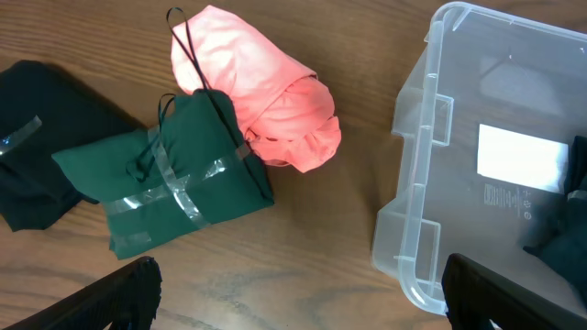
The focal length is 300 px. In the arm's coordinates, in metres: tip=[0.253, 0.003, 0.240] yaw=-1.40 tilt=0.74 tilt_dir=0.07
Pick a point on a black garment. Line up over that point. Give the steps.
Black garment: at (39, 94)
Where the gripper would land: (273, 257)
Gap right in the picture ≈ -0.266 m
Gap up in the picture ≈ 0.171 m
Picture right, in the arm's axes = (cos(yaw), sin(yaw)) = (cos(-1.40), sin(-1.40)) = (0.170, -0.985)
Picture up, in the arm's axes = (-sin(yaw), cos(yaw)) = (0.985, 0.170)
Move = gap right × picture right + gap up × picture up = -0.266 × (0.170, -0.985) + 0.171 × (0.985, 0.170) = (0.123, 0.291) m
New position = tip + move = (0.253, 0.003) + (0.123, 0.291) = (0.376, 0.294) m
Length of the move = √(0.123² + 0.291²) = 0.316 m
Lined up already (within 0.02 m)? 0.316 ≥ 0.02, so no
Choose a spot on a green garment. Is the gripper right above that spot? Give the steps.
Green garment: at (233, 193)
Where the gripper would land: (273, 257)
Gap right in the picture ≈ -0.044 m
Gap up in the picture ≈ 0.063 m
Picture right, in the arm's axes = (cos(yaw), sin(yaw)) = (cos(-1.40), sin(-1.40)) = (0.170, -0.985)
Picture up, in the arm's axes = (-sin(yaw), cos(yaw)) = (0.985, 0.170)
Move = gap right × picture right + gap up × picture up = -0.044 × (0.170, -0.985) + 0.063 × (0.985, 0.170) = (0.055, 0.054) m
New position = tip + move = (0.253, 0.003) + (0.055, 0.054) = (0.308, 0.057) m
Length of the move = √(0.055² + 0.054²) = 0.077 m
Lined up (within 0.02 m)? 0.077 ≥ 0.02, so no
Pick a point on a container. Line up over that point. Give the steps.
Container: at (498, 78)
Where the gripper would land: (273, 257)
Gap right in the picture ≈ 0.257 m
Gap up in the picture ≈ 0.203 m
Picture right, in the arm's axes = (cos(yaw), sin(yaw)) = (cos(-1.40), sin(-1.40)) = (0.170, -0.985)
Picture up, in the arm's axes = (-sin(yaw), cos(yaw)) = (0.985, 0.170)
Move = gap right × picture right + gap up × picture up = 0.257 × (0.170, -0.985) + 0.203 × (0.985, 0.170) = (0.244, -0.219) m
New position = tip + move = (0.253, 0.003) + (0.244, -0.219) = (0.497, -0.216) m
Length of the move = √(0.244² + (-0.219)²) = 0.328 m
Lined up already (within 0.02 m)? 0.328 ≥ 0.02, so no
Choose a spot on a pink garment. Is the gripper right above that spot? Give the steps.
Pink garment: at (282, 100)
Where the gripper would land: (273, 257)
Gap right in the picture ≈ 0.003 m
Gap up in the picture ≈ 0.165 m
Picture right, in the arm's axes = (cos(yaw), sin(yaw)) = (cos(-1.40), sin(-1.40)) = (0.170, -0.985)
Picture up, in the arm's axes = (-sin(yaw), cos(yaw)) = (0.985, 0.170)
Move = gap right × picture right + gap up × picture up = 0.003 × (0.170, -0.985) + 0.165 × (0.985, 0.170) = (0.163, 0.025) m
New position = tip + move = (0.253, 0.003) + (0.163, 0.025) = (0.416, 0.028) m
Length of the move = √(0.163² + 0.025²) = 0.165 m
Lined up (within 0.02 m)? 0.165 ≥ 0.02, so no
